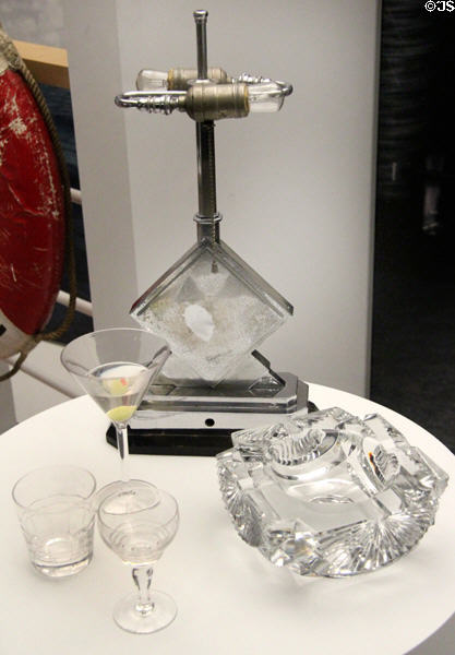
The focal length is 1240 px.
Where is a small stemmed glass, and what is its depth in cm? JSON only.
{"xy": [140, 549], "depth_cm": 98.9}
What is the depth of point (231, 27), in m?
1.526
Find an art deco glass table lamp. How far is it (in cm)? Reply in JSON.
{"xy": [211, 272], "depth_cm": 121.7}
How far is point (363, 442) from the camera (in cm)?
115.0
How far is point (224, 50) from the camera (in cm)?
153.6
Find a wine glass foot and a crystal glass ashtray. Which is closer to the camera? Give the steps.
Wine glass foot: pixel (145, 619), depth: about 101.4 cm
Crystal glass ashtray: pixel (328, 492), depth: about 113.9 cm
Compare the depths: 101.4 < 113.9
Closer to the camera: wine glass foot
